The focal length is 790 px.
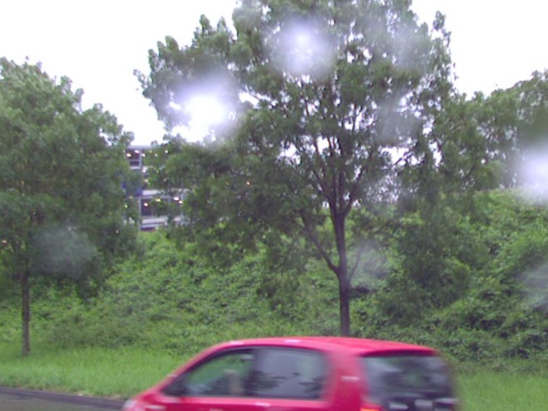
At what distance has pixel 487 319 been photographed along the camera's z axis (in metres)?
20.3

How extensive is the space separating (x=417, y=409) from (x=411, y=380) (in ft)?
0.96

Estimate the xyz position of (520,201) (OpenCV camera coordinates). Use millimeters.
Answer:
(8592, -146, 27044)

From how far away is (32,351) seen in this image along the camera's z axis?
30698 millimetres

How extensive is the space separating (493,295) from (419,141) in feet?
28.3

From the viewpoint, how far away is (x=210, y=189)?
16.2 m

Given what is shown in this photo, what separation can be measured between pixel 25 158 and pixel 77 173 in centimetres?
172

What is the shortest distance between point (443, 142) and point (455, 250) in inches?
109

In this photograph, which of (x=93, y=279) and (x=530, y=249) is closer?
(x=530, y=249)

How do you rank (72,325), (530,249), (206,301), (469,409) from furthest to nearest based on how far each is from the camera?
(72,325) → (206,301) → (530,249) → (469,409)

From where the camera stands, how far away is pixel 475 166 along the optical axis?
17.1 metres

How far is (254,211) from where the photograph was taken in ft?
48.8

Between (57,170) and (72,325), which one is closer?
(57,170)

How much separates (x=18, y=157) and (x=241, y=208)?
13.1 m

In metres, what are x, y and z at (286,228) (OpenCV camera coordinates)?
(0.31, 0.53, 18.52)

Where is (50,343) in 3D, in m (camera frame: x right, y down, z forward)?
(-8.89, 5.40, 31.83)

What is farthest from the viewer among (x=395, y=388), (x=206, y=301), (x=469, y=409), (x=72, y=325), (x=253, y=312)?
(x=72, y=325)

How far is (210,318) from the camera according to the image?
28.8 m

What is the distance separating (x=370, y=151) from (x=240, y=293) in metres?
14.8

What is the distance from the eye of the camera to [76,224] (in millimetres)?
26339

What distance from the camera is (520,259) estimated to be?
2168 centimetres

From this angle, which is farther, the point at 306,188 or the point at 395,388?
the point at 306,188

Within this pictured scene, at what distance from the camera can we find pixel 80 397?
57.0ft
